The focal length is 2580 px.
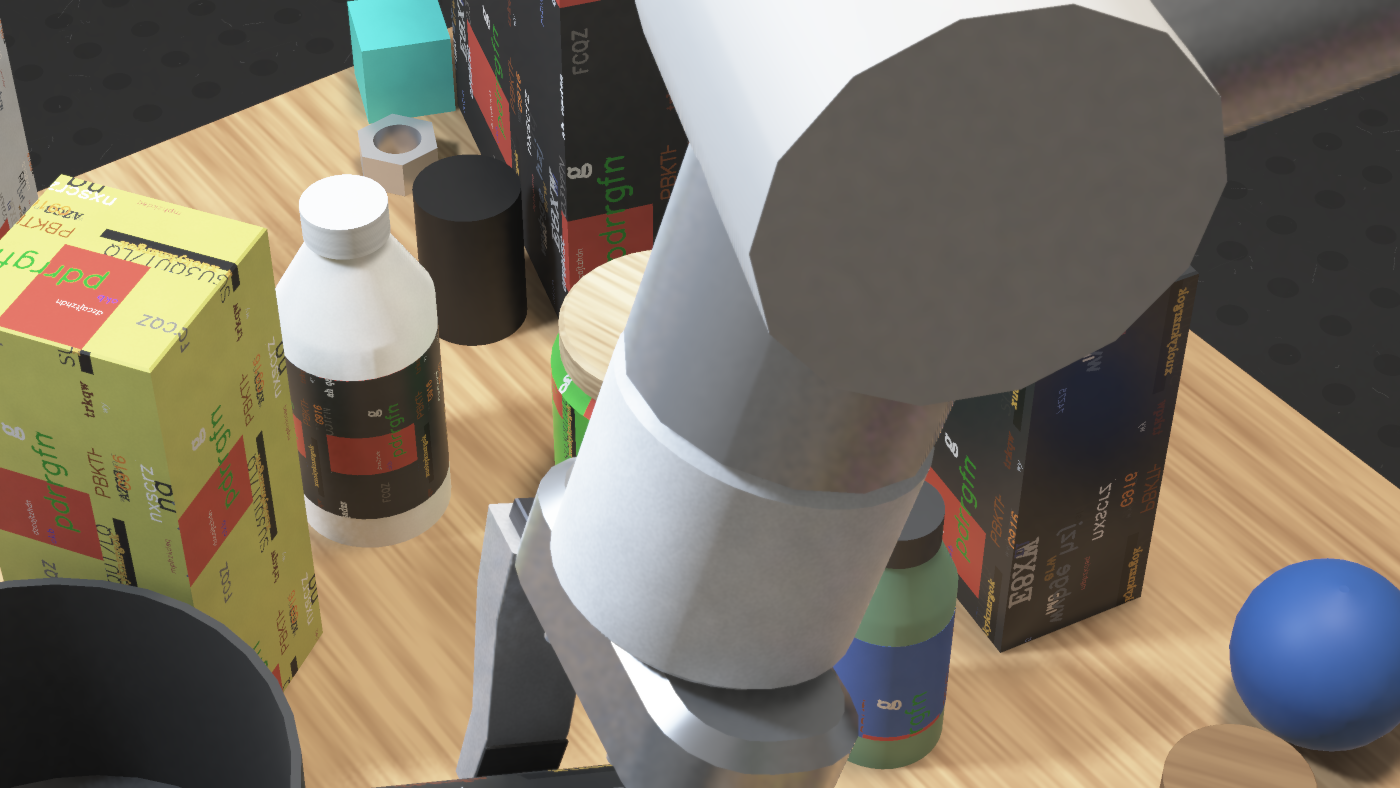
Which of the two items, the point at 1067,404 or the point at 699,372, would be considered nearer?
the point at 699,372

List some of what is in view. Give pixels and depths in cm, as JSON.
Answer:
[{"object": "block", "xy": [401, 57], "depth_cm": 112.0}, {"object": "box", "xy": [153, 414], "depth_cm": 75.5}]

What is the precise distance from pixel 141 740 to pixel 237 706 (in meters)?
0.059

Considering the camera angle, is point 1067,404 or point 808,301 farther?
point 1067,404

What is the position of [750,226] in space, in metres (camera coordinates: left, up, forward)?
(-0.008, 0.026, 0.397)

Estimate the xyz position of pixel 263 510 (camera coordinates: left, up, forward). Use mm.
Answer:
(142, -38, 843)

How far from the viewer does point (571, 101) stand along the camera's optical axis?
0.949 m

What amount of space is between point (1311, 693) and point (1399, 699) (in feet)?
0.100

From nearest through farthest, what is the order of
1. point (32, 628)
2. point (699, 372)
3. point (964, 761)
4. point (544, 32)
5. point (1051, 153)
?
point (1051, 153) → point (699, 372) → point (32, 628) → point (964, 761) → point (544, 32)

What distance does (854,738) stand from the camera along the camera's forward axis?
1.594ft

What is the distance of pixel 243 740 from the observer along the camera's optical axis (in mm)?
820

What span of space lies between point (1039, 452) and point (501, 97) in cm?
31.3

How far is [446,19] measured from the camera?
236.7 cm

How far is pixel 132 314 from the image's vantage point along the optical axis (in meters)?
0.761

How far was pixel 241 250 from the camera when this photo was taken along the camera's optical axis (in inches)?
30.82

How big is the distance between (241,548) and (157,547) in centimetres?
4.1

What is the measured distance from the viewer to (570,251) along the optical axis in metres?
0.997

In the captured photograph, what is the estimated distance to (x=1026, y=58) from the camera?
386mm
